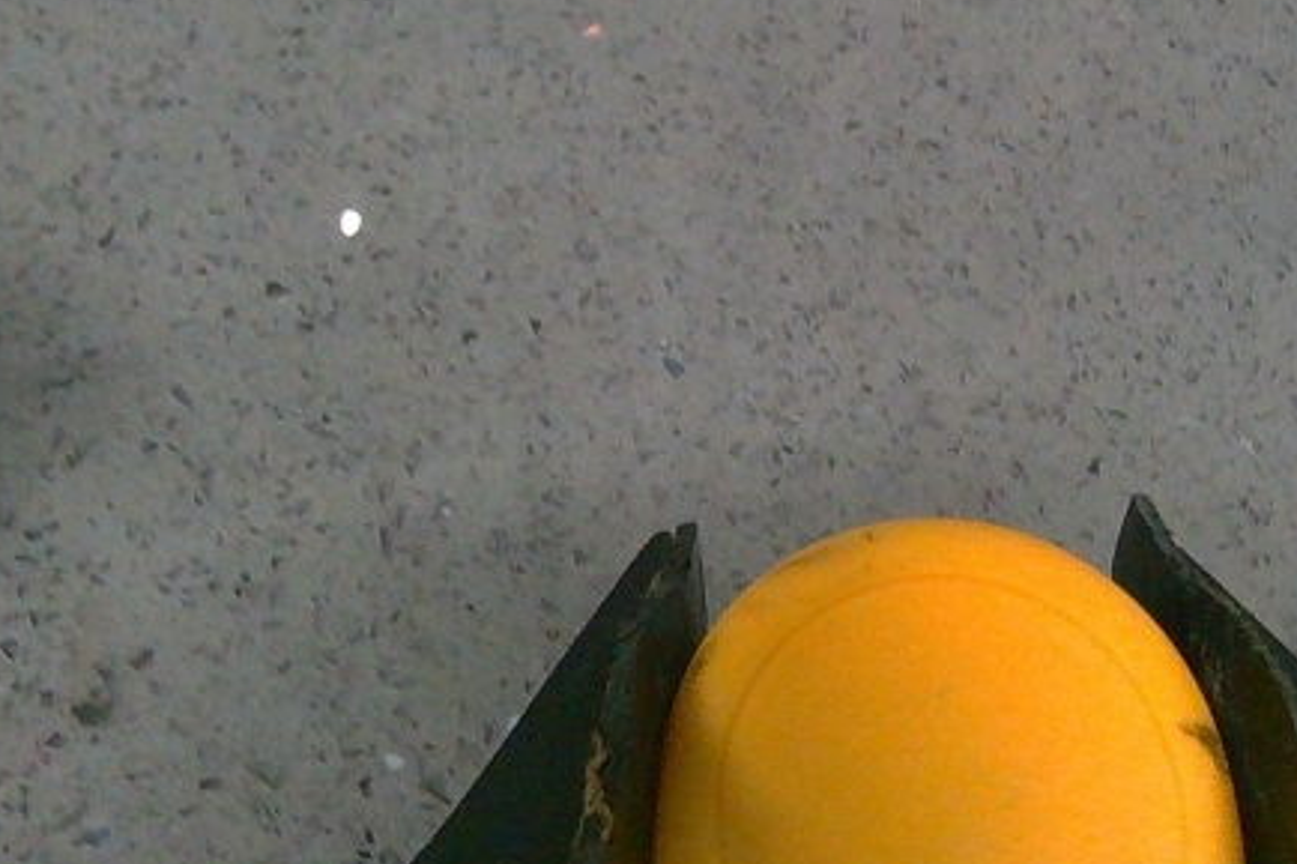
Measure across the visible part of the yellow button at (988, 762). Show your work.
Real size: about 3.5 cm
Edge pixels: (667, 762), (1223, 762)
Apparent size = 1223 - 667 = 556 px
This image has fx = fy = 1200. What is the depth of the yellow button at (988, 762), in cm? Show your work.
Depth = focal length * real size / apparent size = 1200 * 3.5 / 556 = 7.6 cm
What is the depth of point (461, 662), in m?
0.157
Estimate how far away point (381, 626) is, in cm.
15.7
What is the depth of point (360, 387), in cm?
17.7
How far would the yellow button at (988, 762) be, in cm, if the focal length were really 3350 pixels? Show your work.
Depth = focal length * real size / apparent size = 3350 * 3.5 / 556 = 21.1 cm
